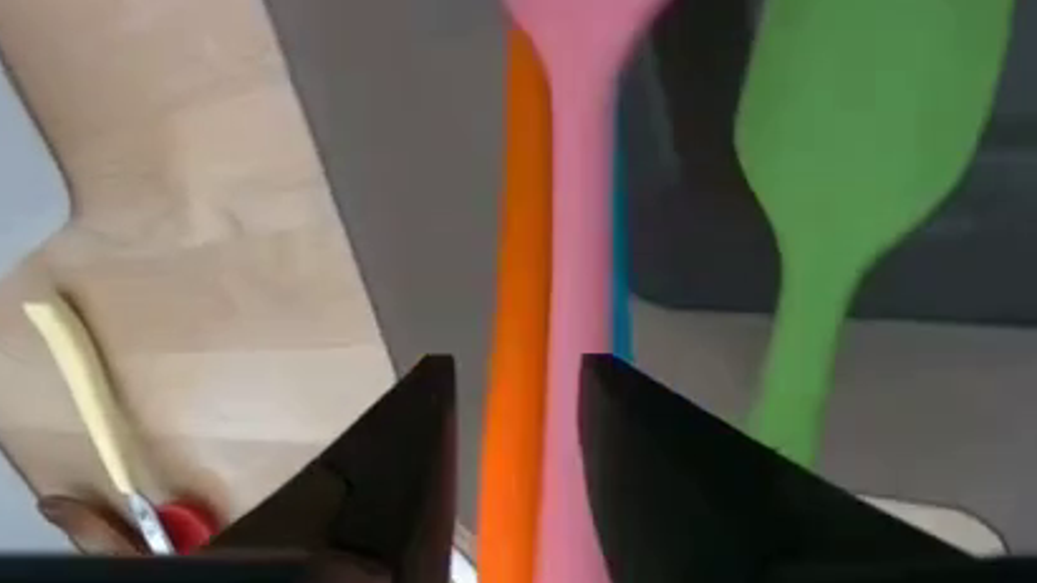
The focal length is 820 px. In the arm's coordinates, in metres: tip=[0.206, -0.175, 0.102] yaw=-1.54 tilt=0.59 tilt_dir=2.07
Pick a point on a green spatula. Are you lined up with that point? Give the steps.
Green spatula: pixel (861, 69)
Where the gripper would land: (723, 93)
Gap right in the picture ≈ 0.027 m
Gap up in the picture ≈ 0.024 m
Picture right, in the arm's axes = (cos(yaw), sin(yaw)) = (cos(-1.54), sin(-1.54)) = (0.031, -1.000)
Picture up, in the arm's axes = (-sin(yaw), cos(yaw)) = (1.000, 0.031)
Move = gap right × picture right + gap up × picture up = 0.027 × (0.031, -1.000) + 0.024 × (1.000, 0.031) = (0.025, -0.026) m
Goal = tip + move = (0.206, -0.175) + (0.025, -0.026) = (0.231, -0.201) m
Length of the move = √(0.025² + (-0.026)²) = 0.036 m
Lined up (within 0.02 m)? 0.036 ≥ 0.02, so no
